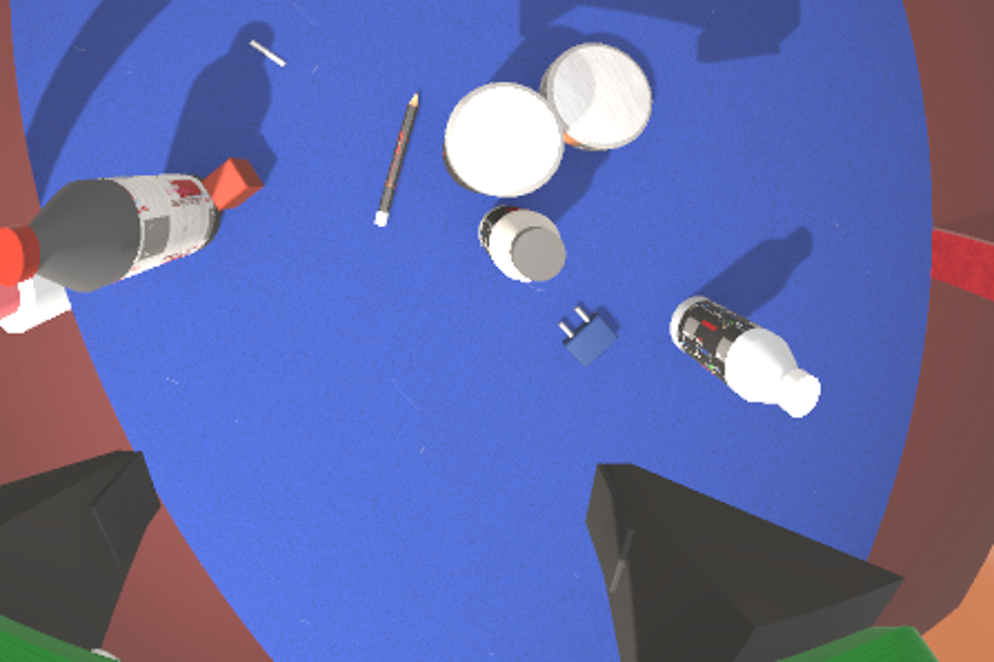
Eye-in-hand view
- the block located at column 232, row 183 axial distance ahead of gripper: 26cm.
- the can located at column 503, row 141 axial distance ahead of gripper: 18cm.
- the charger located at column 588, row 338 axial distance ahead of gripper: 29cm.
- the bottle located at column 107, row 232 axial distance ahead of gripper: 14cm.
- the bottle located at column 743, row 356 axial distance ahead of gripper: 19cm.
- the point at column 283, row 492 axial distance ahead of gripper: 29cm.
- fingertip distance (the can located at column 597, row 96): 33cm.
